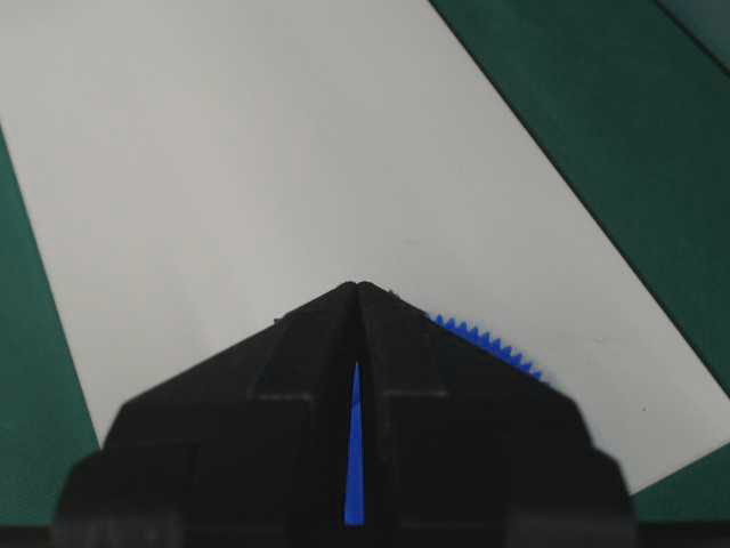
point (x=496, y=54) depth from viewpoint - 37 cm.
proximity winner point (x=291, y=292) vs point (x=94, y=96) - Point (x=291, y=292).
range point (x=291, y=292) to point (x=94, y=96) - 16 cm.
